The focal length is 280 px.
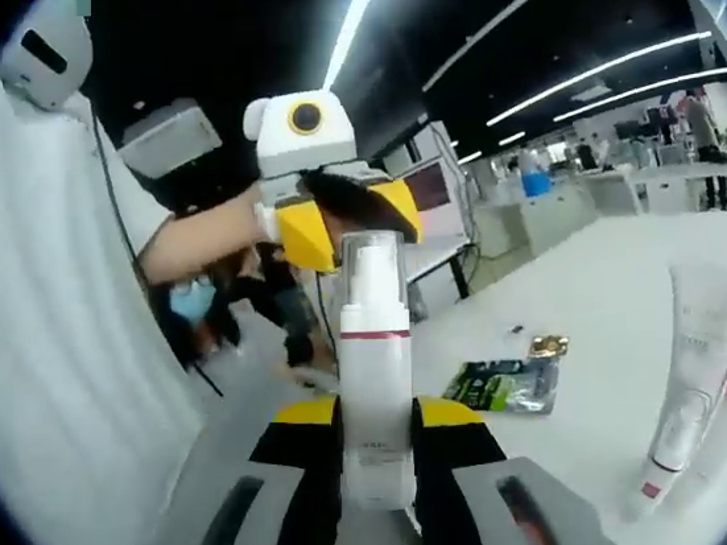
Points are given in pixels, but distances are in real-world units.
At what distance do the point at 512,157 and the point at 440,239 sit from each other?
4548 mm

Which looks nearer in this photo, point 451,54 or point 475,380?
point 475,380

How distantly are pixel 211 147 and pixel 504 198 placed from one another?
339.0cm

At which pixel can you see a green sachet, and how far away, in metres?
(507,383), 0.319 metres

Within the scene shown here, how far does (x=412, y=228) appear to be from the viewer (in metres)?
0.13

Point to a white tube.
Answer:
(682,354)

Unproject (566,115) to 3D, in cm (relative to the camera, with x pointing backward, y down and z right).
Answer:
(-301.9, -251.5, 315.1)

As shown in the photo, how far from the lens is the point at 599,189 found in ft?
4.70

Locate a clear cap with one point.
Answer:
[372, 263]

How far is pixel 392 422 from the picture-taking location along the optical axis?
9.7cm

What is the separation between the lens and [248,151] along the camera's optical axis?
3174mm

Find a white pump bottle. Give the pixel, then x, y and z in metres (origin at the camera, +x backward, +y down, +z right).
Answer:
[376, 380], at (-0.099, 0.040, 0.005)

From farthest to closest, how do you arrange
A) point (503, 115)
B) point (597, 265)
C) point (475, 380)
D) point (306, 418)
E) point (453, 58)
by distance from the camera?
point (503, 115) → point (453, 58) → point (597, 265) → point (475, 380) → point (306, 418)

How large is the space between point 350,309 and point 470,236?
2.204 ft

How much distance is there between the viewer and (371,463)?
93 millimetres

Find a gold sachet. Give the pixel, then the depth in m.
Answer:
[548, 346], 0.349 m

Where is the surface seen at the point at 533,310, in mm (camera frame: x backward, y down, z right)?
(-475, 75, 334)

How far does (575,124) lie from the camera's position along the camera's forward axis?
2.97 metres

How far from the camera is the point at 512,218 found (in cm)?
309.7

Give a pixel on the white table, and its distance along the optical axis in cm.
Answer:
[594, 288], 42.8 cm

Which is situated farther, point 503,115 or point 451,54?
point 503,115

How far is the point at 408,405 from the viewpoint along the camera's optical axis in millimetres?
100

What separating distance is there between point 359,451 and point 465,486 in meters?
0.06
